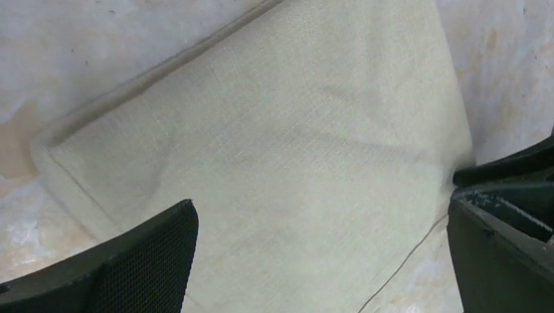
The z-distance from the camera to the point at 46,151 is 19.0 cm.
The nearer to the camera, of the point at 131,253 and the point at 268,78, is the point at 131,253.
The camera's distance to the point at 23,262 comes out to 19.4 cm.
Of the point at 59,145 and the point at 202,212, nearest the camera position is the point at 59,145.
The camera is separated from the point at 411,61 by 30.3 cm.
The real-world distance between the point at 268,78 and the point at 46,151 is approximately 11.2 cm.
